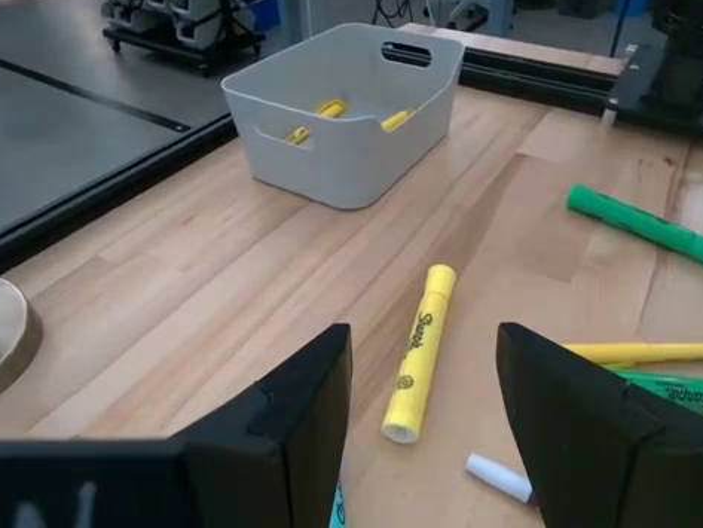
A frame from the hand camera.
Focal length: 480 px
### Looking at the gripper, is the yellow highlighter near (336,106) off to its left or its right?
left

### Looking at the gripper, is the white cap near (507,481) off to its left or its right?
right

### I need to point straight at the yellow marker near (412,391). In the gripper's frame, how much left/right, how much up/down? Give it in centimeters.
right 0.4 cm and down 8.9 cm

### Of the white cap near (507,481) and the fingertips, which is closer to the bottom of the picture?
the white cap near (507,481)

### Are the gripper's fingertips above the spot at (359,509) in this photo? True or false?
true

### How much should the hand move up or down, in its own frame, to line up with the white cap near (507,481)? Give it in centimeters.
down 11.4 cm

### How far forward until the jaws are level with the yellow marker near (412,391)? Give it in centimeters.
11.1 cm

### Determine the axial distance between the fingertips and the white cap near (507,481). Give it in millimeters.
77 mm

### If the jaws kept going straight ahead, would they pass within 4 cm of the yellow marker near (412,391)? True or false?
false

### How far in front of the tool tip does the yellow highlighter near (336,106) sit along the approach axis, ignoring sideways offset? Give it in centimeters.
43.5 cm

